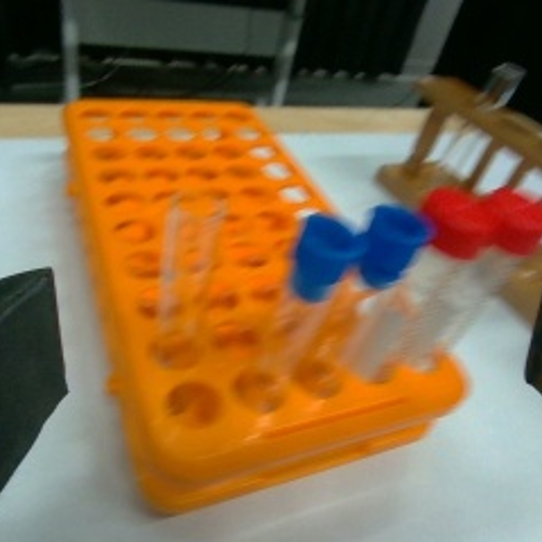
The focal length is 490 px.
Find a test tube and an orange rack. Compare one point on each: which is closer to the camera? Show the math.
Test tube: pixel (197, 208), depth ≈ 13.3 cm
Orange rack: pixel (154, 150), depth ≈ 27.4 cm
Compare the depths: 13.3 < 27.4
Closer: test tube
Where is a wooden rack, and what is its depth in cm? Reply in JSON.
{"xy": [513, 132], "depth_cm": 30.8}
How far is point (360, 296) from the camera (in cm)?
13.9
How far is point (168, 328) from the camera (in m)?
0.166
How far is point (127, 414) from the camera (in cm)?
17.1
